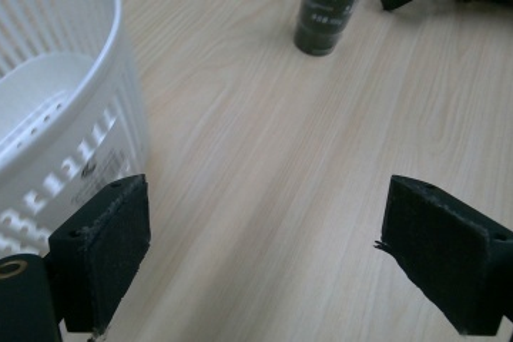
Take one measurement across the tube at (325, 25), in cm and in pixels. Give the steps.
Real span ≈ 3.4 cm
Opposite edges: (298, 20), (342, 29)
Apparent span = sqrt((342 - 298)^2 + (29 - 20)^2) = 45 px
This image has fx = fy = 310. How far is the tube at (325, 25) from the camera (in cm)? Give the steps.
Depth = focal length * real span / apparent span = 310 * 3.4 / 45 = 23.4 cm
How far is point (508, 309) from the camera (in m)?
0.063
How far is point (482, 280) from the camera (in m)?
0.063
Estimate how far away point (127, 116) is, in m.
0.140
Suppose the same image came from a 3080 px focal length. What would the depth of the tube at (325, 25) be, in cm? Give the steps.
Depth = focal length * real span / apparent span = 3080 * 3.4 / 45 = 232.7 cm
